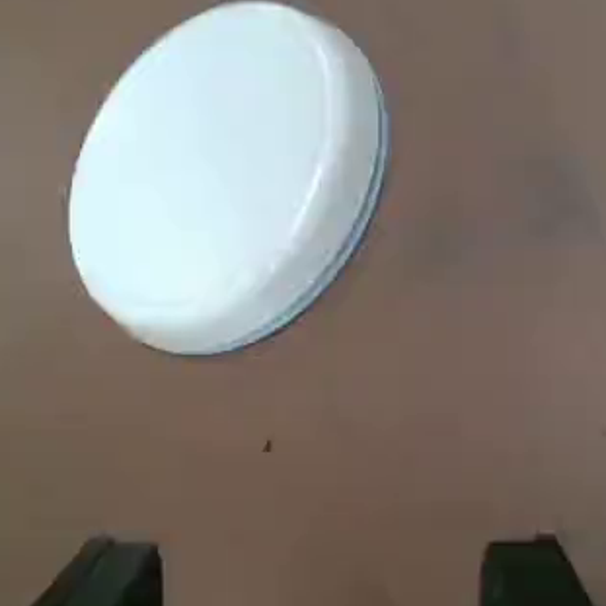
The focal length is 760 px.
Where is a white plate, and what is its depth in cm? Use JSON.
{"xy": [215, 176], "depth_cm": 34.0}
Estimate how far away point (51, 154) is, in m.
0.449
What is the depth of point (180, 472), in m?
0.342
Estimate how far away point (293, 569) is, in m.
0.303
